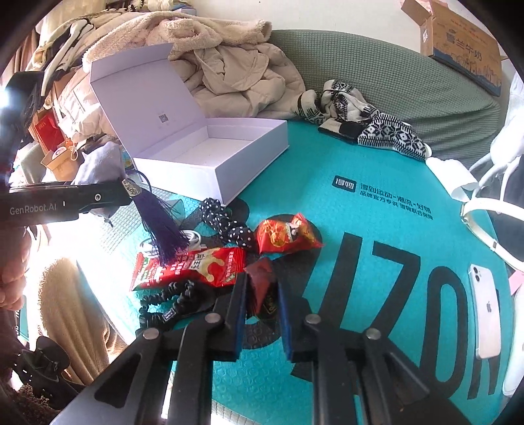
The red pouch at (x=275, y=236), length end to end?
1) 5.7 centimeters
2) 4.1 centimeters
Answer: 1
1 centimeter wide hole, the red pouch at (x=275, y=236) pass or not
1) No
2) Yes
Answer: 1
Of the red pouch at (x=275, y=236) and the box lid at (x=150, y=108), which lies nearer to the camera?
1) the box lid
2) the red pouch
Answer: 2
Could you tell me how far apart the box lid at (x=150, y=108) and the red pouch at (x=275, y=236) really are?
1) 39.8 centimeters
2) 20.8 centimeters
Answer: 1
